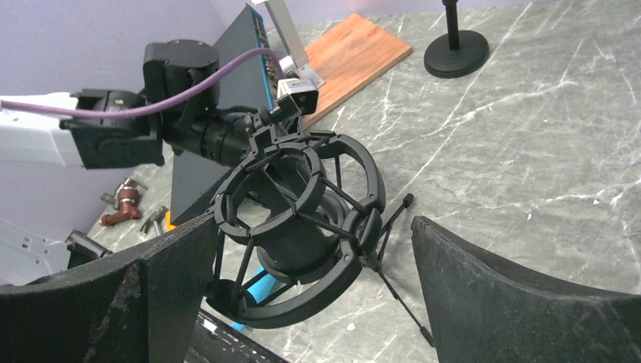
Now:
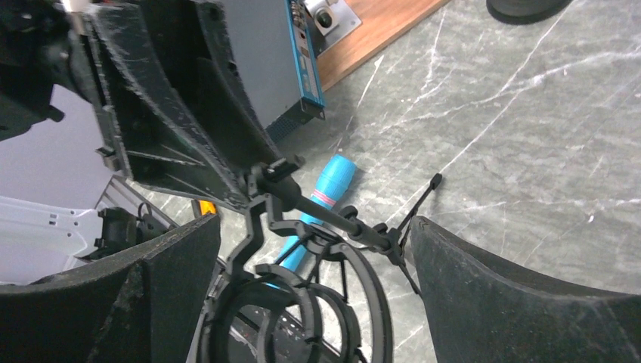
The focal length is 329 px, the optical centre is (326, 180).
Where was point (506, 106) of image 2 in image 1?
[448, 136]
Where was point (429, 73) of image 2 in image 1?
[384, 117]
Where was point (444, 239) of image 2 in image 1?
on the gripper
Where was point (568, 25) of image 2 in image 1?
[486, 76]
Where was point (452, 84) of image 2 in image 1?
[403, 123]
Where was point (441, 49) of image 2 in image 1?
[392, 98]
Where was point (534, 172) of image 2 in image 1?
[478, 184]
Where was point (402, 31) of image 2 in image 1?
[359, 87]
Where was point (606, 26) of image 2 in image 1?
[514, 76]
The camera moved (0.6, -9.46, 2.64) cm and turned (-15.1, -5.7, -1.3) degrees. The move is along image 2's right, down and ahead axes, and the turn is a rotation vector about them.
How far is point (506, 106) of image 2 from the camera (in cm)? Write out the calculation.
In image 1: (448, 136)
Lens distortion: small
Without the rotation = (448, 136) rotated by (15.1, 5.7, 1.3) degrees = (500, 41)
Shift in y = 41 - 106 = -65 px
Pixels from centre = 41 - 180 = -139 px
Depth = (focal length * move down - pixels from centre * move ahead) / shift = (329 * (-9.46) - (-139) * 2.64) / (-65) = (-3112.34 - (-366.96)) / (-65) = -2745.38 / (-65) = 42.2 cm
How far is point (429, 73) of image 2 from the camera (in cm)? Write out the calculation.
In image 1: (384, 117)
Lens distortion: small
Without the rotation = (384, 117) rotated by (15.1, 5.7, 1.3) degrees = (428, 19)
Shift in y = 19 - 73 = -54 px
Pixels from centre = 19 - 180 = -161 px
Depth = (focal length * move down - pixels from centre * move ahead) / shift = (329 * (-9.46) - (-161) * 2.64) / (-54) = (-3112.34 - (-425.04)) / (-54) = -2687.3 / (-54) = 49.8 cm
